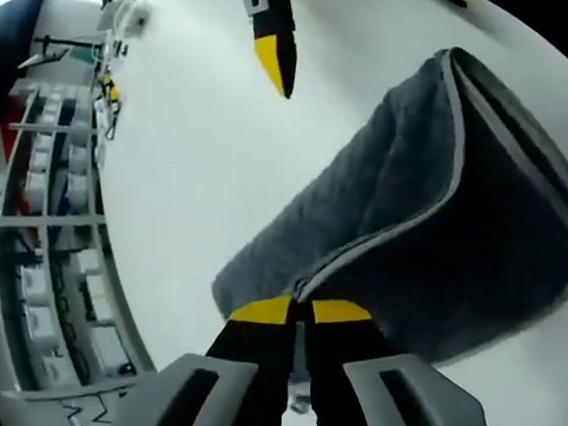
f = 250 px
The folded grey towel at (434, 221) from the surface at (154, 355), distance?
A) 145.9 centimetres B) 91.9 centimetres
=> B
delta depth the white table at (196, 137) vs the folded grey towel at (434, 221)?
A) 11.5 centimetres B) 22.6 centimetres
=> B
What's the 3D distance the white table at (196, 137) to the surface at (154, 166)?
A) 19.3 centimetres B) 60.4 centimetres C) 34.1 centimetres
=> A
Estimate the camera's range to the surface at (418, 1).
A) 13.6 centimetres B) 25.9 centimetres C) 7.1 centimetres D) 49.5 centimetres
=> A
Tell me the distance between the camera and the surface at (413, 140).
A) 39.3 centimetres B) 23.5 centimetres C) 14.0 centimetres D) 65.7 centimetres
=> C
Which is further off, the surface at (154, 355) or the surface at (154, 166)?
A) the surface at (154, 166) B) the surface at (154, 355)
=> B
